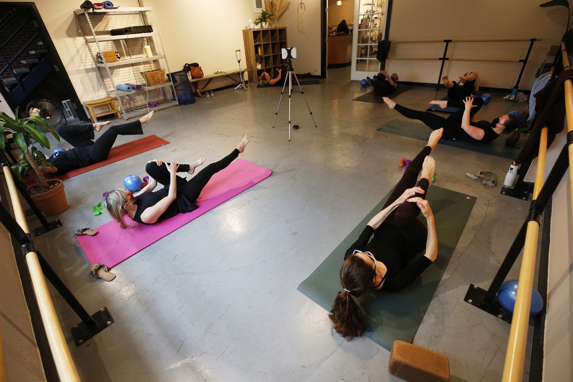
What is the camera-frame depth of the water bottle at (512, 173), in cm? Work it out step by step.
Edge pixels: (513, 161), (506, 187)
Physical span across the view ≈ 27.3 cm
Span in the image = sqrt((513 - 506)^2 + (187 - 161)^2) = 27 px
Focal length ≈ 270 px
Depth = focal length * physical span / span in the image = 270 * 27.3 / 27 = 273.0 cm
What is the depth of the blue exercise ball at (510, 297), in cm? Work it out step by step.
Edge pixels: (497, 299), (543, 299)
Physical span across the view ≈ 27.8 cm
Span in the image = 543 - 497 = 46 px
Depth = focal length * physical span / span in the image = 270 * 27.8 / 46 = 163.2 cm
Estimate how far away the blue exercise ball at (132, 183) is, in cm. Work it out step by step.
Edge pixels: (122, 183), (142, 183)
Physical span across the view ≈ 23.8 cm
Span in the image = 142 - 122 = 20 px
Depth = focal length * physical span / span in the image = 270 * 23.8 / 20 = 321.3 cm
